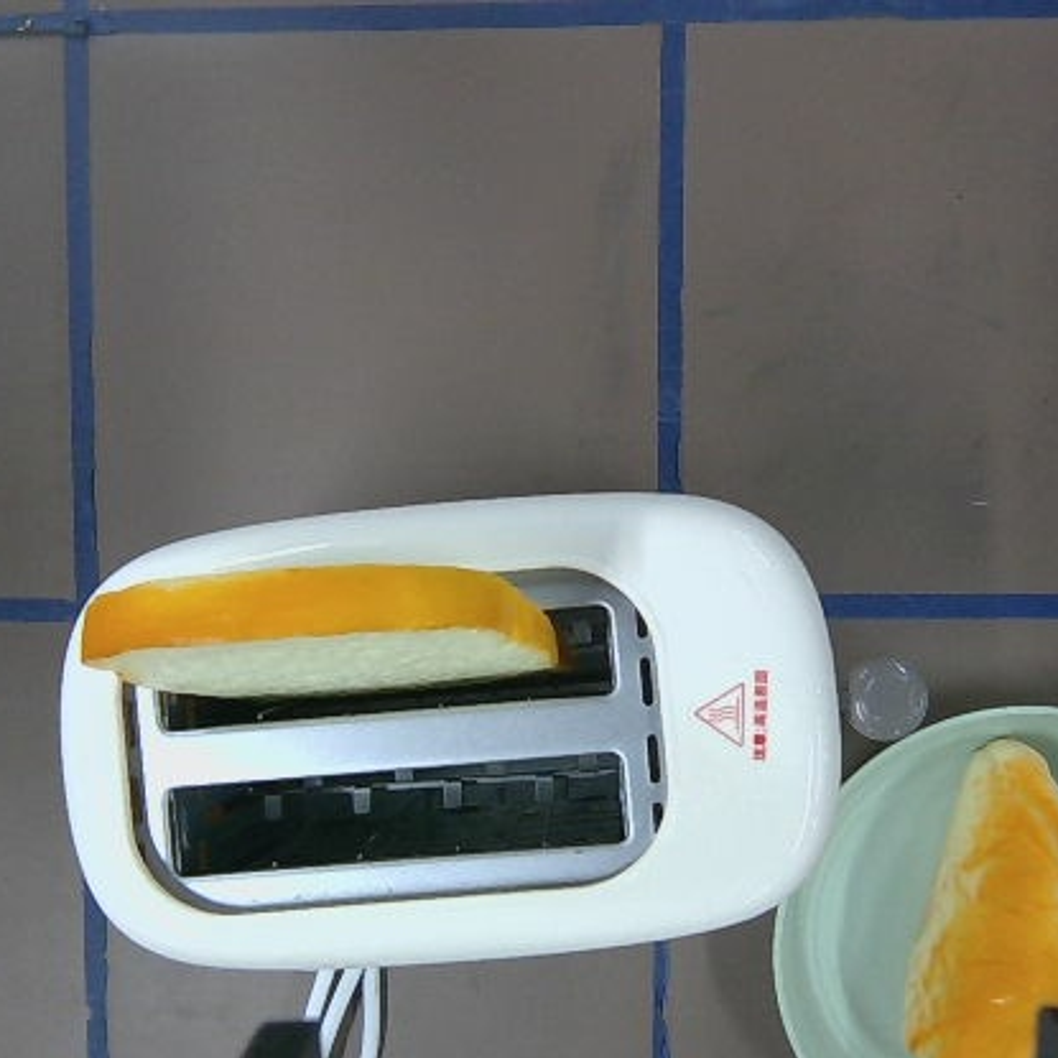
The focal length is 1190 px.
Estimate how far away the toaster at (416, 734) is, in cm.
33.6
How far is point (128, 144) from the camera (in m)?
0.486
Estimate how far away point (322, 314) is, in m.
0.488
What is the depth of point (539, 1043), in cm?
50.7
